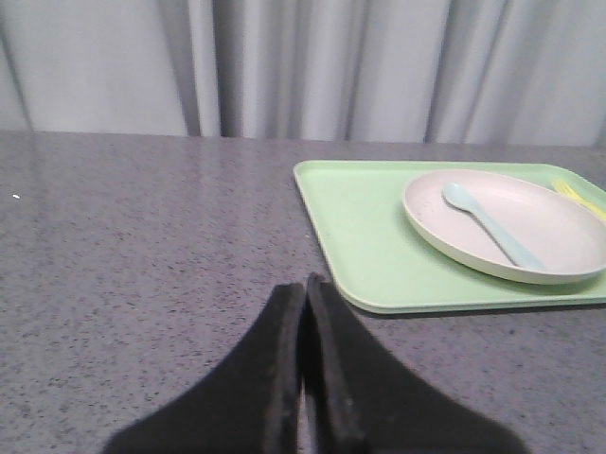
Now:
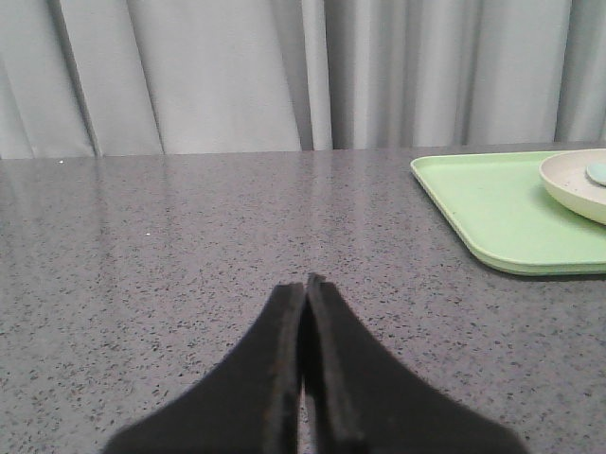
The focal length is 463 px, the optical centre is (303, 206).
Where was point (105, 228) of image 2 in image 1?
out of view
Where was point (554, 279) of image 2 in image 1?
[401, 316]
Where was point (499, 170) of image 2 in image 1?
[373, 179]
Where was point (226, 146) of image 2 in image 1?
[104, 124]
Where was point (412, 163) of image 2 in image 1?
[295, 168]
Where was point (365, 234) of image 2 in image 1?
[245, 258]
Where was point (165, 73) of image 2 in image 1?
[29, 40]
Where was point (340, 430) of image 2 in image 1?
on the gripper
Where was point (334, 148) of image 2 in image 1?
[223, 134]
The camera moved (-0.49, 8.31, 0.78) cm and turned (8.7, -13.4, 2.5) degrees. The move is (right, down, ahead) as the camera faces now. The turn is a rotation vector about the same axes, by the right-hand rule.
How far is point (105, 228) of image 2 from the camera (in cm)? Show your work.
In image 1: out of view, so can't triangulate
Estimated depth ≈ 41.9 cm
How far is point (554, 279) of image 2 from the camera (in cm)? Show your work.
In image 1: (401, 316)
Lens distortion: small
With the camera's turn undone = (401, 316) rotated by (-8.7, 13.4, -2.5) degrees = (539, 400)
Shift in y = 400 - 279 = 121 px
Pixels from centre = 400 - 206 = 194 px
Depth = (focal length * move down - pixels from centre * move ahead) / shift = (463 * 8.31 - 194 * 0.78) / 121 = (3847.53 - 151.32) / 121 = 3696.21 / 121 = 30.5 cm
